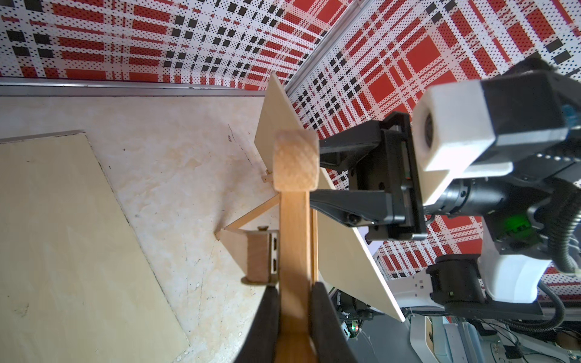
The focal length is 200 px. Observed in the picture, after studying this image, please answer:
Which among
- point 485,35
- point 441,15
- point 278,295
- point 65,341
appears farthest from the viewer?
point 441,15

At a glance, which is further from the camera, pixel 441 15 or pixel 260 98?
pixel 260 98

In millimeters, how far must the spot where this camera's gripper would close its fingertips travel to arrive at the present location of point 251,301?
478

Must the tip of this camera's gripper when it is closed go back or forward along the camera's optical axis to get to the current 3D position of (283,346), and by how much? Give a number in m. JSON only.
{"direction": "back", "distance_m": 0.030}

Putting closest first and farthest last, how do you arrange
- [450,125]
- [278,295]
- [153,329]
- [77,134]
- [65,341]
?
[278,295]
[450,125]
[65,341]
[153,329]
[77,134]

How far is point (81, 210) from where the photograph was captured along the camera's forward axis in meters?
0.373

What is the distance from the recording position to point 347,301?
59.4 cm

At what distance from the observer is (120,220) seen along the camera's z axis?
400 millimetres

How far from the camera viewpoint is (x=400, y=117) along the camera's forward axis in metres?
0.171

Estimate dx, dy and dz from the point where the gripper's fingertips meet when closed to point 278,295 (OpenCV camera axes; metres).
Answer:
(-0.005, -0.012, -0.023)

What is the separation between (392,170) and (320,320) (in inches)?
4.79

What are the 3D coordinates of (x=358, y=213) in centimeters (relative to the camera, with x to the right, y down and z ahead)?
(4.7, 2.3, 15.0)

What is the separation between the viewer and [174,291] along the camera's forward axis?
416mm

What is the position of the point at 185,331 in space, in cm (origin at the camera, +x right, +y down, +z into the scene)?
(-21.5, 28.1, 40.4)

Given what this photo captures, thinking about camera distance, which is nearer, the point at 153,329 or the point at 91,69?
the point at 153,329

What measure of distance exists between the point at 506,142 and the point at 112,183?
0.569m

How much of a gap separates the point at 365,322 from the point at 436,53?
0.827m

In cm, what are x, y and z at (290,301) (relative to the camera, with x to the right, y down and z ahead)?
(-0.1, 4.0, 7.1)

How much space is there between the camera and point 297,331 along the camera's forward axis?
0.070m

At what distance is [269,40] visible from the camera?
665 mm

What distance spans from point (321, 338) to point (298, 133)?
0.194ft

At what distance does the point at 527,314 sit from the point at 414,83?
0.591 meters

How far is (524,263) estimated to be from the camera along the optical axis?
0.241 metres

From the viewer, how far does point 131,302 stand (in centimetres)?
36.7

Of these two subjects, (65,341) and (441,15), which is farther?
(441,15)

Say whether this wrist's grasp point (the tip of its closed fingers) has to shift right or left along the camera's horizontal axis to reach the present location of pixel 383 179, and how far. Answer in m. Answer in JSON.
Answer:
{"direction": "right", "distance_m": 0.072}

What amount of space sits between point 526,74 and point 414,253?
2.804ft
